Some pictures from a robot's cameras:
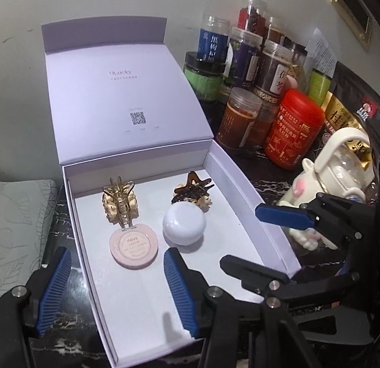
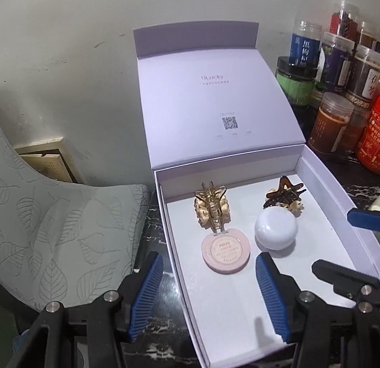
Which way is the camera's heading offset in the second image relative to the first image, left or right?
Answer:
left
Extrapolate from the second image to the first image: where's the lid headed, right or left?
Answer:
left
